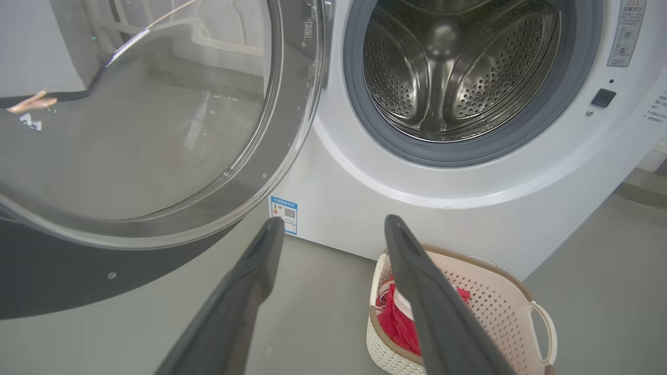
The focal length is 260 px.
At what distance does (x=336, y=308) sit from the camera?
0.549 metres

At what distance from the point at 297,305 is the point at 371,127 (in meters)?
0.401

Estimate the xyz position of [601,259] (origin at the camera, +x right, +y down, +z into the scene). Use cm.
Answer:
(84.4, 24.9, 75.9)

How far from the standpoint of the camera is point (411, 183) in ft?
1.660

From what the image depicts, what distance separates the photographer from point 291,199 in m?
0.611

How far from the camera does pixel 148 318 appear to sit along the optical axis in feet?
1.611

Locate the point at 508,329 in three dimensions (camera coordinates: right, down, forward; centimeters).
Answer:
(33.8, 28.7, 47.5)

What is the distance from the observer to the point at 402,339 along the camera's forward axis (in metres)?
0.443

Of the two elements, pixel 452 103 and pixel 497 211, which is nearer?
pixel 497 211

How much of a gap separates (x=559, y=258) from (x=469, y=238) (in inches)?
18.27

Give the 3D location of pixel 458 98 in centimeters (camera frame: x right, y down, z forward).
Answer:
(34.6, -22.4, 69.5)

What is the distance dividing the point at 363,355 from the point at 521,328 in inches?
11.59

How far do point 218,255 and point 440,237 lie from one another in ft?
1.705

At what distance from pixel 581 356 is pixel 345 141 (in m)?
0.692

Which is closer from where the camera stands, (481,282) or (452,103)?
(481,282)

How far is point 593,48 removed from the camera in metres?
0.310

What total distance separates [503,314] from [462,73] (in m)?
0.575

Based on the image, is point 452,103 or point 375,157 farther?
point 452,103

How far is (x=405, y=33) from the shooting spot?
26.33 inches

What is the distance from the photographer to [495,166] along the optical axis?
0.438m

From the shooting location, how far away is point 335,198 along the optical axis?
565mm
